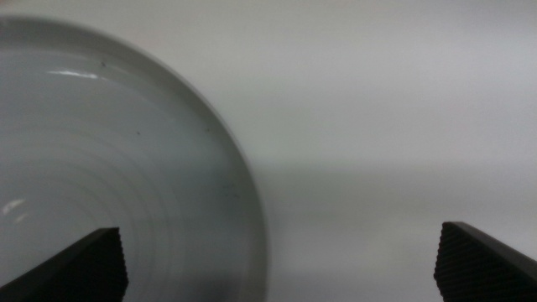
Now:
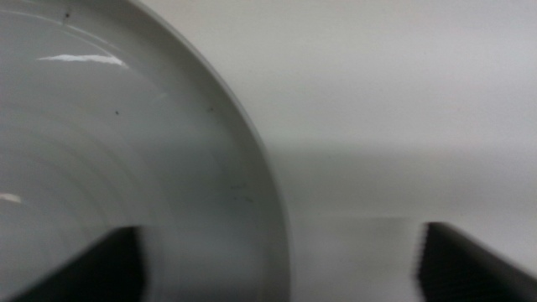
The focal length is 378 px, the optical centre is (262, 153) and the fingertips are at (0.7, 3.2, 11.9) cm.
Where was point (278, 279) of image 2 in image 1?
[258, 266]
